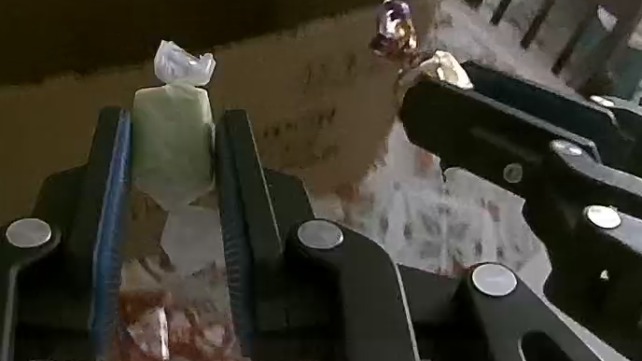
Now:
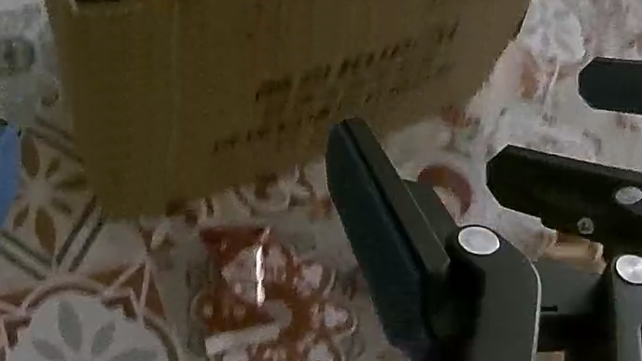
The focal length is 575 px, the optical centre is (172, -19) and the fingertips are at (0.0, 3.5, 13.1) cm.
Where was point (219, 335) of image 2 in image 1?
out of view
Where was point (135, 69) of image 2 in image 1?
[39, 145]
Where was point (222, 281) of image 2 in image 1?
[129, 339]
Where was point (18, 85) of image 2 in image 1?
out of view
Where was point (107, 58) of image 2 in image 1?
[14, 135]
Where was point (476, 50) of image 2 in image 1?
[360, 132]
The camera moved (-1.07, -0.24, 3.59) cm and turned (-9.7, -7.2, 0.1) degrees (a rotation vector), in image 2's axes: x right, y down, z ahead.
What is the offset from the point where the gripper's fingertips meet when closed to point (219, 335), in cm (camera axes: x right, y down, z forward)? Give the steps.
Same point in image 1: out of view, so can't triangulate
Depth ≈ 21.7 cm
Right of the camera ≈ 2.1 cm
Down from the camera ≈ 15.5 cm
Offset = (right, down, depth) − fingertips = (2.1, 15.5, 21.7) − (0.0, 3.5, 13.1) = (2.1, 12.0, 8.6) cm
Between the fingers? no
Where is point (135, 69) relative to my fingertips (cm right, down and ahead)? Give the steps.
Same point in image 1: (39, 145)
Lens distortion: too large to triangulate
Depth ≈ 18.6 cm
Right of the camera = (x − centre x) × depth / focal length = (135 − 172) × 18.6 / 575 = -1.2 cm
Down from the camera = (y − centre y) × depth / focal length = (69 − (-19)) × 18.6 / 575 = 2.8 cm
Offset = (right, down, depth) − fingertips = (-1.2, 2.8, 18.6) − (0.0, 3.5, 13.1) = (-1.2, -0.7, 5.5) cm
Between the fingers? no
